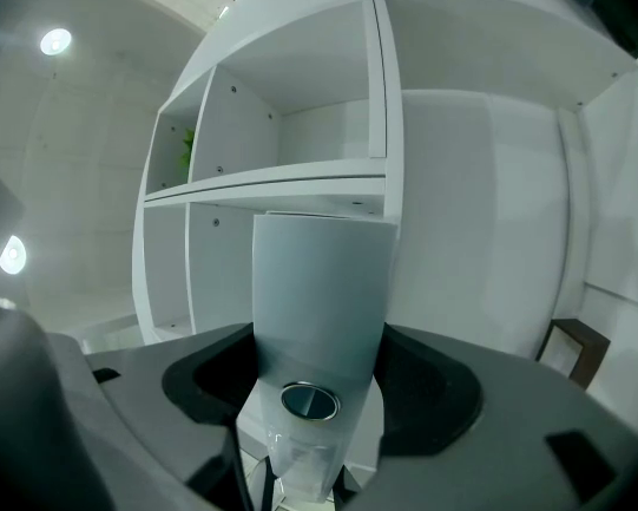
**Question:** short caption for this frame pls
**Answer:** Gripper holding a white object by white shelves

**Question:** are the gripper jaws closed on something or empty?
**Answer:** They're closed around a white object with a dark oval on its front.

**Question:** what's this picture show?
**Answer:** A wrist-camera view of a grey and black gripper holding a white object with a clear lower end, in front of white cubby shelves with a bit of green foliage in one compartment.

**Question:** Which object has the greater depth, the point at <294, 195> or the panel @ <323, 280>?
**Answer:** point at <294, 195>

**Question:** How far is the point at <284, 275> from where the picture was taken in centimetres? Just the number.
**Answer:** 7.5

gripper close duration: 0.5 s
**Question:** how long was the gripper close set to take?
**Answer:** The gripper close duration is 0.5 s.

**Question:** Of the point at <400, 321> and the shelf board @ <281, 175>, which is a longer way from the camera?
**Answer:** point at <400, 321>

